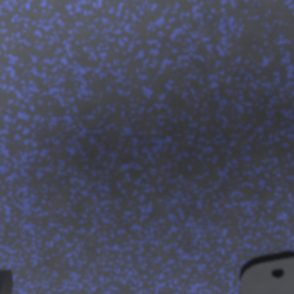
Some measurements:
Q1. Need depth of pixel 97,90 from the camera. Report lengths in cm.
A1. Approximately 15.3cm

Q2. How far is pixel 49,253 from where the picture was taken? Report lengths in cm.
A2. Approximately 18.1cm

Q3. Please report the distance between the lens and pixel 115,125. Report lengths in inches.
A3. Approximately 6.2in

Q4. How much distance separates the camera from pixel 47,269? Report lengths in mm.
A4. Approximately 184mm

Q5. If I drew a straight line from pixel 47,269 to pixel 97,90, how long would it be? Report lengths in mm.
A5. Approximately 65mm

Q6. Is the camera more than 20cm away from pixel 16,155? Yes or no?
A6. No

